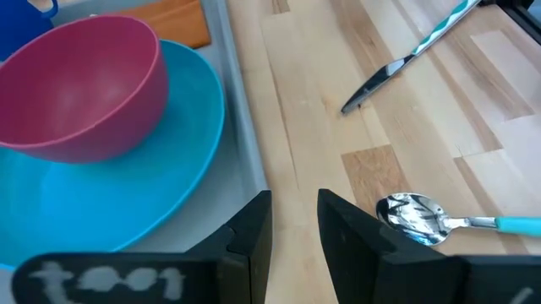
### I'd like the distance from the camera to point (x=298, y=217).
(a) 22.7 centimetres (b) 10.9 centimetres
a

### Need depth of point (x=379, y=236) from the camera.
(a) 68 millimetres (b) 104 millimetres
a

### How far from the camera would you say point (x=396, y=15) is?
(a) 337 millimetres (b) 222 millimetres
a

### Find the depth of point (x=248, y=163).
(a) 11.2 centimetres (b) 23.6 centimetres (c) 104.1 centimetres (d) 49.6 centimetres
b

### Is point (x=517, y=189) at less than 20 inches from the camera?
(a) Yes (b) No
a

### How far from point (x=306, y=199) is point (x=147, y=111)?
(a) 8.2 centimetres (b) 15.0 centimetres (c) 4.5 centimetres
b

